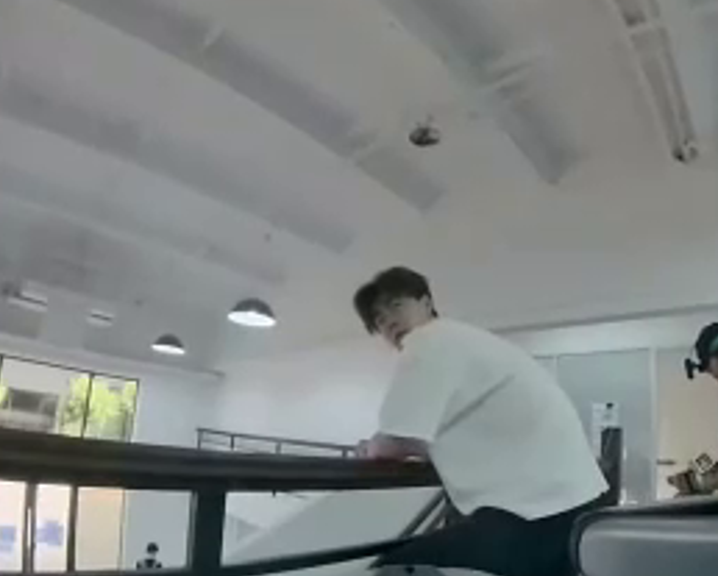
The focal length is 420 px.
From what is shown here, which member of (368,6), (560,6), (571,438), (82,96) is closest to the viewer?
(571,438)

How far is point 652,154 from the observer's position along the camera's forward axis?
300.8 centimetres

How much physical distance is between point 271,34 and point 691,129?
3.13 m

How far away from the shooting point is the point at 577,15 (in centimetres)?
225.8

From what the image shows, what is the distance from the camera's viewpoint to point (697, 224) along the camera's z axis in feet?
8.61

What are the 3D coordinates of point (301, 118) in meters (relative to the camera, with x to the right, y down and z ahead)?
(-0.490, -1.443, 3.531)

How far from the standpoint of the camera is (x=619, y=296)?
2.90 meters

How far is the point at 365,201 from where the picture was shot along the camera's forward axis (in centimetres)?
453.2

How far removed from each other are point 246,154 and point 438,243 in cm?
208.5

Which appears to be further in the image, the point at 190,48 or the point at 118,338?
the point at 118,338

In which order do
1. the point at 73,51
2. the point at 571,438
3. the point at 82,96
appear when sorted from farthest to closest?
the point at 82,96
the point at 73,51
the point at 571,438

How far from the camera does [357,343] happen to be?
4.67 meters

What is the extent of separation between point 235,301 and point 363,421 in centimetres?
296.2

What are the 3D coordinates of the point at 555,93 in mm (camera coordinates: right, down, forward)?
(1406, -1482, 2840)

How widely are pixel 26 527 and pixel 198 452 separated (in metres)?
6.35

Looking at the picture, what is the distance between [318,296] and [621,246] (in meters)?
3.54

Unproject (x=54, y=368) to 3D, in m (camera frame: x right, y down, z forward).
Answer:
(-4.285, 0.994, 5.208)

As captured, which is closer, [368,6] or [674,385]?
[368,6]

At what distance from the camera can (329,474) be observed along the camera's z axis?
888 mm

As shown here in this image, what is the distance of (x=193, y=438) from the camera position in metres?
5.87

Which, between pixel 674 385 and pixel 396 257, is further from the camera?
pixel 396 257

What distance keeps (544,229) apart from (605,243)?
0.57 metres

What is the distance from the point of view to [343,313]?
16.257 ft
